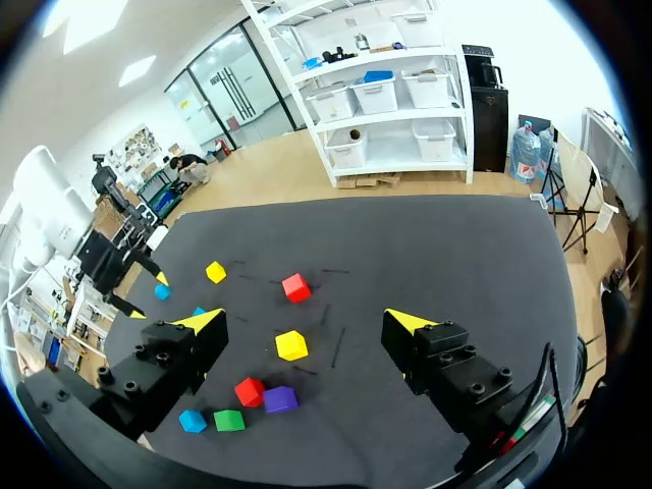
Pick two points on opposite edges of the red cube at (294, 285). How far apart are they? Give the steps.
Actual size ~ 4.1 cm
Edges: (290, 276), (302, 300)
Size in pixels = sqrt((302 - 290)**2 + (300 - 276)**2) = 27 px
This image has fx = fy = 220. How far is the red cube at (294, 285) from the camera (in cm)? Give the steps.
Depth = focal length * actual size / size in pixels = 220 * 4.1 / 27 = 33.4 cm
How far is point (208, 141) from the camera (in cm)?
421.0
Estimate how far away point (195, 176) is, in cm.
339.9
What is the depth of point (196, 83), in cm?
301.1
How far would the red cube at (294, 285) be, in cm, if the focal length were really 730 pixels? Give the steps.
Depth = focal length * actual size / size in pixels = 730 * 4.1 / 27 = 110.9 cm
